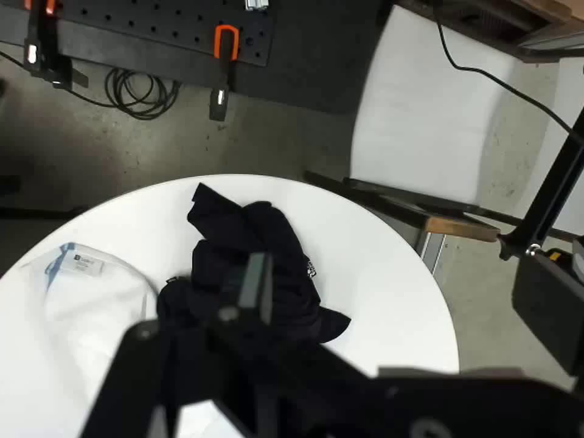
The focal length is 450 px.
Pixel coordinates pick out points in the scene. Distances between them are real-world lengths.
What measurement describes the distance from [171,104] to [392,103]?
0.745m

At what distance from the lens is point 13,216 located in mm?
1284

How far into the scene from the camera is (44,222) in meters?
1.391

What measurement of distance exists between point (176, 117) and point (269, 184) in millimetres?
854

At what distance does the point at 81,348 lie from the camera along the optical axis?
1.986 ft

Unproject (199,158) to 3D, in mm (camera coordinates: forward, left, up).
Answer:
(1456, 299, 196)

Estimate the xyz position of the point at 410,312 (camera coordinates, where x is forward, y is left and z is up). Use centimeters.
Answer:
(76.7, -20.7, -16.3)

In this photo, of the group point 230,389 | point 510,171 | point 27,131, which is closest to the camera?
point 230,389

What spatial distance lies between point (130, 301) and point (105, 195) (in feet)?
2.959

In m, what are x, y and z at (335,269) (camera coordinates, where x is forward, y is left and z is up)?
(0.720, -0.071, -0.082)

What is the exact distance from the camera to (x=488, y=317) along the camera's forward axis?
5.945 ft

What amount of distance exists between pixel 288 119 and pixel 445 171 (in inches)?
25.13

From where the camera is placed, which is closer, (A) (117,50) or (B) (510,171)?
(A) (117,50)

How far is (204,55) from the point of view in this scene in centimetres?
65.1

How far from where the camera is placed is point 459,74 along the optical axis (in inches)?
37.71

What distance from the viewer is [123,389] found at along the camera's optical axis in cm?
8.8

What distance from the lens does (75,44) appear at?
0.616 m

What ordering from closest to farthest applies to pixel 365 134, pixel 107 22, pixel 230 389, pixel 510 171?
pixel 230 389 → pixel 107 22 → pixel 365 134 → pixel 510 171

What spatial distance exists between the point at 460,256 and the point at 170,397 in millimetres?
1775

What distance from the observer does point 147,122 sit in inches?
55.17

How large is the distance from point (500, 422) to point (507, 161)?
1.787 metres

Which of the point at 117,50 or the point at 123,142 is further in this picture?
the point at 123,142

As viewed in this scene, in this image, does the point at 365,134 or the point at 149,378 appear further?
the point at 365,134
